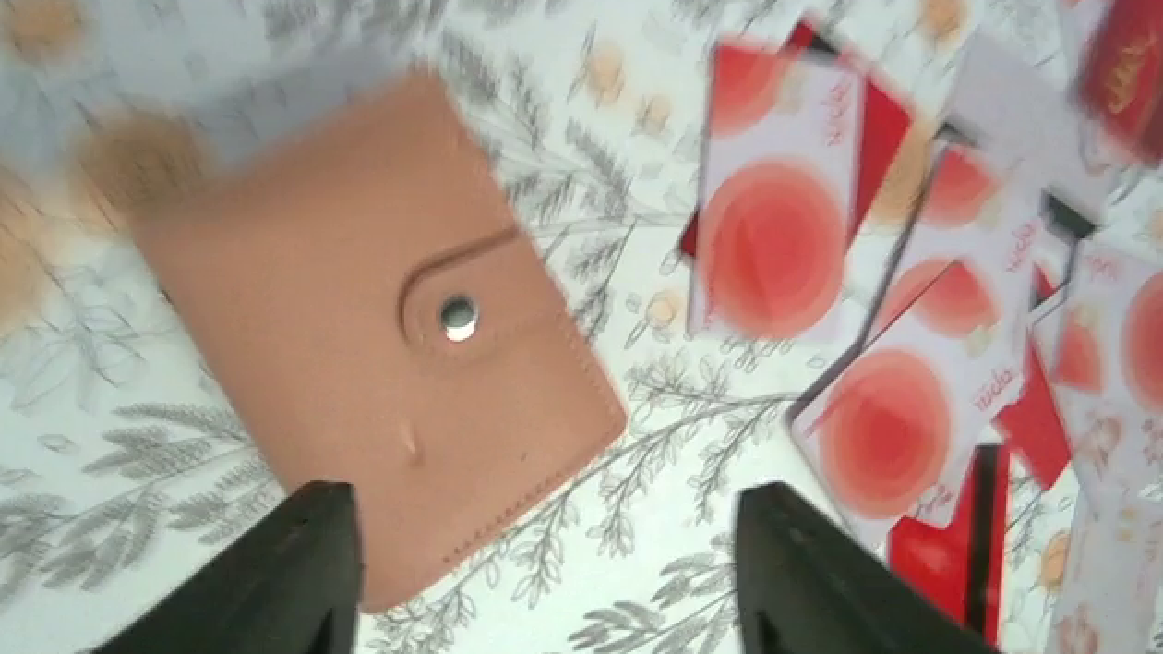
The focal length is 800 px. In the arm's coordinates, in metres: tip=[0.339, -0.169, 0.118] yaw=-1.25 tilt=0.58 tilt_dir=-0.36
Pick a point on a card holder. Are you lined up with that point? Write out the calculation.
Card holder: pixel (360, 289)
Where the gripper would land: (393, 387)
Gap right in the picture ≈ -0.007 m
Gap up in the picture ≈ 0.022 m
Picture right, in the arm's axes = (cos(yaw), sin(yaw)) = (cos(-1.25), sin(-1.25)) = (0.315, -0.949)
Picture up, in the arm's axes = (-sin(yaw), cos(yaw)) = (0.949, 0.315)
Move = gap right × picture right + gap up × picture up = -0.007 × (0.315, -0.949) + 0.022 × (0.949, 0.315) = (0.019, 0.014) m
New position = tip + move = (0.339, -0.169) + (0.019, 0.014) = (0.358, -0.155) m
Distance to move = √(0.019² + 0.014²) = 0.024 m
Lined up (within 0.02 m)? 0.024 ≥ 0.02, so no
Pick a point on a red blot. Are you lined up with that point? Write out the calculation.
Red blot: pixel (774, 228)
Where the gripper would land: (393, 387)
Gap right in the picture ≈ 0.119 m
Gap up in the picture ≈ 0.036 m
Picture right, in the arm's axes = (cos(yaw), sin(yaw)) = (cos(-1.25), sin(-1.25)) = (0.315, -0.949)
Picture up, in the arm's axes = (-sin(yaw), cos(yaw)) = (0.949, 0.315)
Move = gap right × picture right + gap up × picture up = 0.119 × (0.315, -0.949) + 0.036 × (0.949, 0.315) = (0.072, -0.102) m
New position = tip + move = (0.339, -0.169) + (0.072, -0.102) = (0.411, -0.271) m
Distance to move = √(0.072² + (-0.102)²) = 0.125 m
Lined up (within 0.02 m)? 0.125 ≥ 0.02, so no
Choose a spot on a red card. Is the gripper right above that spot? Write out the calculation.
Red card: pixel (887, 119)
Where the gripper would land: (393, 387)
Gap right in the picture ≈ 0.162 m
Gap up in the picture ≈ 0.072 m
Picture right, in the arm's axes = (cos(yaw), sin(yaw)) = (cos(-1.25), sin(-1.25)) = (0.315, -0.949)
Picture up, in the arm's axes = (-sin(yaw), cos(yaw)) = (0.949, 0.315)
Move = gap right × picture right + gap up × picture up = 0.162 × (0.315, -0.949) + 0.072 × (0.949, 0.315) = (0.119, -0.131) m
New position = tip + move = (0.339, -0.169) + (0.119, -0.131) = (0.458, -0.300) m
Distance to move = √(0.119² + (-0.131)²) = 0.177 m
Lined up (within 0.02 m)? 0.177 ≥ 0.02, so no
